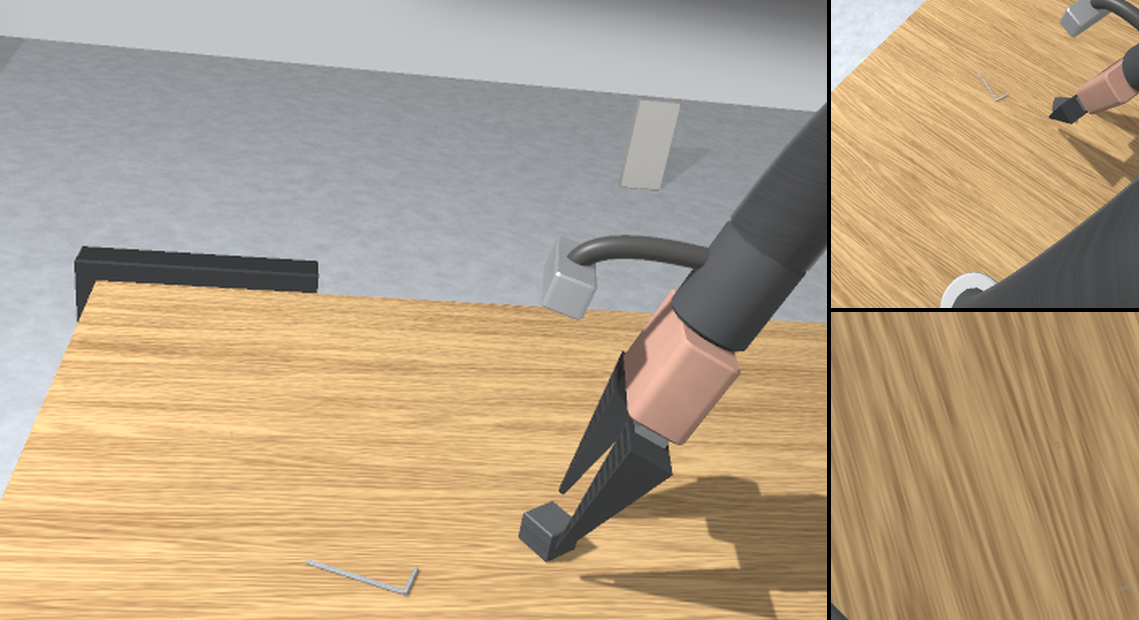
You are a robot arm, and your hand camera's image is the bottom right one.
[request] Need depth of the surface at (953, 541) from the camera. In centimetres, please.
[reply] ~18.3 cm
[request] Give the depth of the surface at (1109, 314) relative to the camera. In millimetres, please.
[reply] ~196 mm
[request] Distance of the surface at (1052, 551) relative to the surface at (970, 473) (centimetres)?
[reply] ~2.5 cm
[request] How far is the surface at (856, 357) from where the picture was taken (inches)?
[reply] ~7.2 in
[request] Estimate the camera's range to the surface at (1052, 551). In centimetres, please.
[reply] ~18.7 cm
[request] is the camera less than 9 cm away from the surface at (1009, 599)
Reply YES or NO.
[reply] NO
